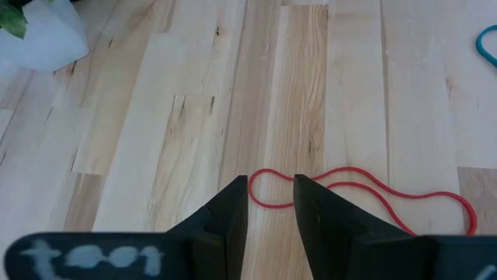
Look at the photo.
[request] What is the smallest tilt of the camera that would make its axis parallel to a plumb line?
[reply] 22°
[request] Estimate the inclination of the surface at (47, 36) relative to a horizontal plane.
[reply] 74°
